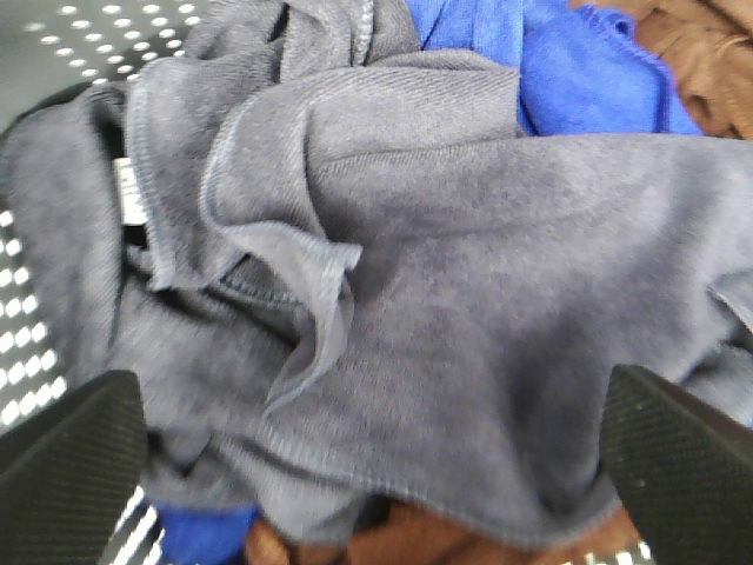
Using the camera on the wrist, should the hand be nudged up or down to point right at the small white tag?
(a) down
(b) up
b
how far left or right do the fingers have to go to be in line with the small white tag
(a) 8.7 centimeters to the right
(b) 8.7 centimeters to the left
b
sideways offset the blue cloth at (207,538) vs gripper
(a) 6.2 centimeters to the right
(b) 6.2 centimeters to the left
b
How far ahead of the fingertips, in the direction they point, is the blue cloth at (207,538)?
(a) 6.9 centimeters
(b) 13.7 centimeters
a
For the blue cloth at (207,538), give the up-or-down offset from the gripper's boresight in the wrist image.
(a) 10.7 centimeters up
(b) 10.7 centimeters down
b
